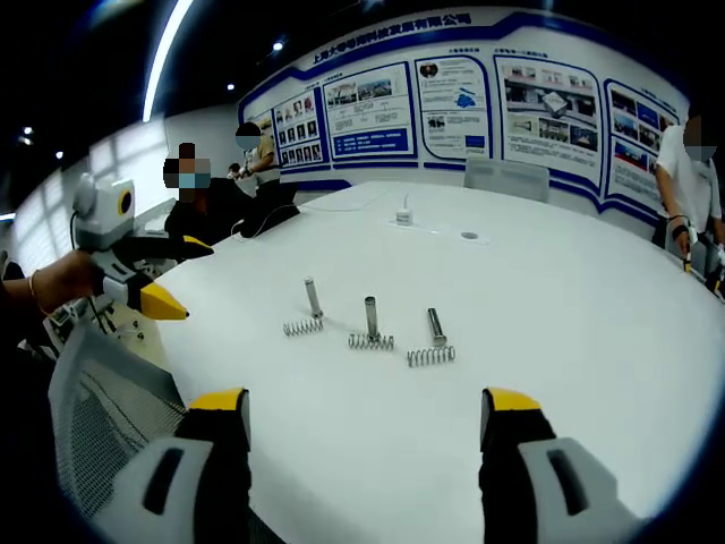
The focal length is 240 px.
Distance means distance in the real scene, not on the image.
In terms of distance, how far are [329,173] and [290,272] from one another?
293.6 cm

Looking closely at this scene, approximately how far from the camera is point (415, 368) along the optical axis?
0.237 metres

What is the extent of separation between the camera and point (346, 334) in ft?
0.958

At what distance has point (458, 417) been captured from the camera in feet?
0.594

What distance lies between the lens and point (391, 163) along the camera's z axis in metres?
2.374

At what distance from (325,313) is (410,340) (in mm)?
127

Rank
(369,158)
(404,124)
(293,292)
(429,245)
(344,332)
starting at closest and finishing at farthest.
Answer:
(344,332) → (293,292) → (429,245) → (404,124) → (369,158)

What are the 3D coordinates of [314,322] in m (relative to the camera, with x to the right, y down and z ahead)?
(-0.072, 0.058, 0.317)

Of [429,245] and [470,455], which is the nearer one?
[470,455]

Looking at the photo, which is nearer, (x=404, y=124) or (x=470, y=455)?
(x=470, y=455)

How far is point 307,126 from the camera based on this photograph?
270.6cm

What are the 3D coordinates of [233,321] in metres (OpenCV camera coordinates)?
(-0.210, 0.065, 0.332)

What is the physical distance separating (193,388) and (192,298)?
0.257 m

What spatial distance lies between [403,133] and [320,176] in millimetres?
1462

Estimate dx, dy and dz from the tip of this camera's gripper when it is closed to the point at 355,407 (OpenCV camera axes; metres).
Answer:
(-0.015, 0.060, 0.080)

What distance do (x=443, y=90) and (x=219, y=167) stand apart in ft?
13.393

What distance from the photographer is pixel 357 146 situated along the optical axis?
2492 millimetres

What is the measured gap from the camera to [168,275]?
52.6 cm

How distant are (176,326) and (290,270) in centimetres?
25.8

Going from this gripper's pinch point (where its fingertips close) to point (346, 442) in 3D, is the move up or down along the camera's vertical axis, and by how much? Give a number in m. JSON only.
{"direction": "down", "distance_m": 0.081}

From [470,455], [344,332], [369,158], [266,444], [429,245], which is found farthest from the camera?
[369,158]

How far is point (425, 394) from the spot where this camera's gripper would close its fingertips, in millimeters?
110

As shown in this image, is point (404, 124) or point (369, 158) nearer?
point (404, 124)

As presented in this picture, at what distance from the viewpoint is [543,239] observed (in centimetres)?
47.4

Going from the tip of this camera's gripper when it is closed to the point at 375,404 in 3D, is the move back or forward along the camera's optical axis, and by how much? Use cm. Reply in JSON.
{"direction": "forward", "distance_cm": 8.1}

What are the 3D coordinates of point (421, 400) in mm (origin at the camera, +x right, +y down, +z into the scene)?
(53, 115, 203)

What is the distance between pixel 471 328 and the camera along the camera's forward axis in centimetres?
27.6
